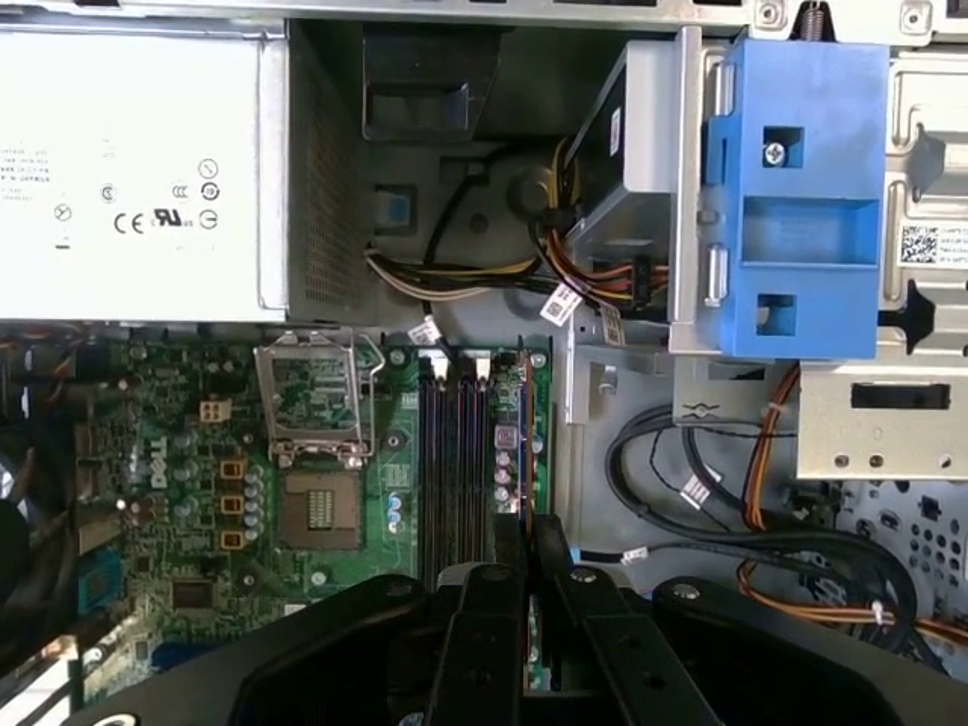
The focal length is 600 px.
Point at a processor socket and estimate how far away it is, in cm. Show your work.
Location: (321, 501)
Edges: (280, 510), (360, 510)
Span in pixels = 360 − 280 = 80 px
Physical span ≈ 4.2 cm
Depth = focal length × physical span / span in pixels = 600 × 4.2 / 80 = 31.5 cm
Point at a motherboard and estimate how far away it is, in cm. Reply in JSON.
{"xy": [180, 486], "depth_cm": 30.9}
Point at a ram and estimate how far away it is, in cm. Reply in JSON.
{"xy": [522, 454], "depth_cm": 30.7}
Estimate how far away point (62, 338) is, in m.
0.253
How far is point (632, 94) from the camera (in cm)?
16.1
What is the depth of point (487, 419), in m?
0.305
